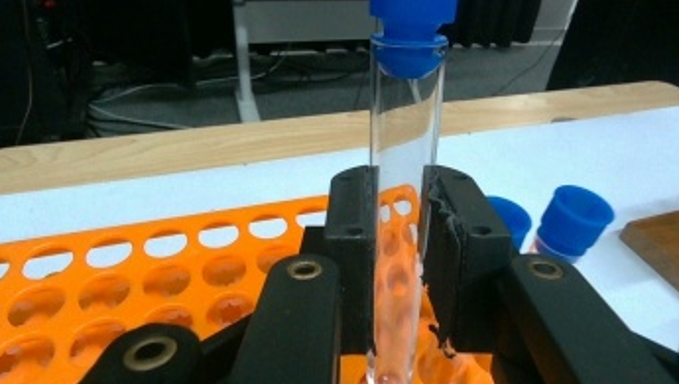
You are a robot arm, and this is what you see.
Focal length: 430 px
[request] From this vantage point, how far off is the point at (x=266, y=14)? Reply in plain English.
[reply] The scene depth at the point at (x=266, y=14) is 1569 millimetres.
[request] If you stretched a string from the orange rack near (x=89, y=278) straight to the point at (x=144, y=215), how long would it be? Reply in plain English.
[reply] Measured point to point, the orange rack near (x=89, y=278) and the point at (x=144, y=215) are 105 millimetres apart.
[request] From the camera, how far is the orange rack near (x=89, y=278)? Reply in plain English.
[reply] Along the camera's viewing axis, the orange rack near (x=89, y=278) is 175 millimetres out.
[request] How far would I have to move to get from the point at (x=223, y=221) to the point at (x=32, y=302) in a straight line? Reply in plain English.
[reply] The actual distance between the point at (x=223, y=221) and the point at (x=32, y=302) is close to 78 millimetres.
